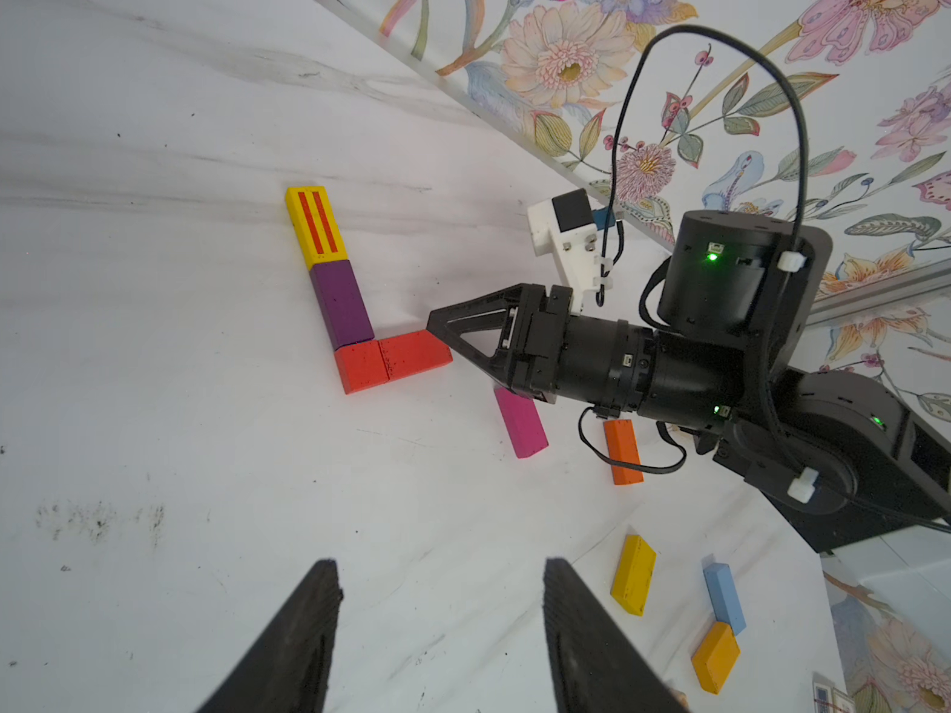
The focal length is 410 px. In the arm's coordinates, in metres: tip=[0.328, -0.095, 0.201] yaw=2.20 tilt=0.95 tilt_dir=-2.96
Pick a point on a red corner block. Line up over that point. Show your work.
Red corner block: pixel (364, 367)
Going straight down, the gripper lands at: (283, 541)
Offset right in the image ≈ 0.038 m
Offset up in the image ≈ 0.106 m
Image right, in the arm's axes = (cos(yaw), sin(yaw)) = (cos(2.20), sin(2.20)) = (-0.589, 0.808)
Image up, in the arm's axes = (-sin(yaw), cos(yaw)) = (-0.808, -0.589)
Move = offset right · image right + offset up · image up = 0.038 · (-0.589, 0.808) + 0.106 · (-0.808, -0.589) = (-0.108, -0.032) m
Target = tip + move = (0.328, -0.095) + (-0.108, -0.032) = (0.220, -0.127) m
Length of the move = √((-0.108)² + (-0.032)²) = 0.113 m
Already lined up (within 0.02 m)? 0.113 ≥ 0.02, so no
